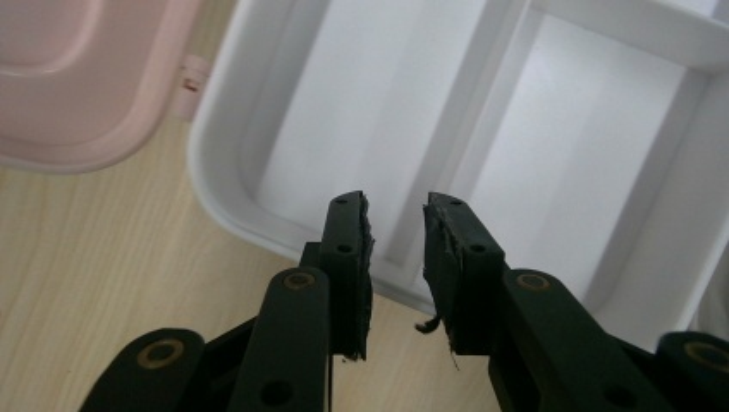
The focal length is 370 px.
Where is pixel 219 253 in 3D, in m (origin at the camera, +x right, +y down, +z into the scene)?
(-0.097, 0.031, 0.248)

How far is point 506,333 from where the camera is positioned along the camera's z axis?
7.2 centimetres

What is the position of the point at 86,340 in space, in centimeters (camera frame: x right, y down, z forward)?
(-19.2, 9.3, 25.5)

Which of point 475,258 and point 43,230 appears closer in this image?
point 475,258

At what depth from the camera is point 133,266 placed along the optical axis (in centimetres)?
25.1

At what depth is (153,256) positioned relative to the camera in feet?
0.819

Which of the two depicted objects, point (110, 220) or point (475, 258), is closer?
point (475, 258)

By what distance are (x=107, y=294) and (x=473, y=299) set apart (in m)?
0.267

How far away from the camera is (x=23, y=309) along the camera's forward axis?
0.839 feet

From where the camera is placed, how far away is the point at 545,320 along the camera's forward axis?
0.198 feet

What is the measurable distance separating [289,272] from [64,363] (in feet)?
0.931

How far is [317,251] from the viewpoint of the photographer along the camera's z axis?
88mm

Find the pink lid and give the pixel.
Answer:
[78,78]

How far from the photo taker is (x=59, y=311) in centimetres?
25.5

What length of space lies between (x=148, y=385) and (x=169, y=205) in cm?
22.2

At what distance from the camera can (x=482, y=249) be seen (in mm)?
79

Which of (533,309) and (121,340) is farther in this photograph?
(121,340)

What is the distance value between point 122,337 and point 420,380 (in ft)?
0.672
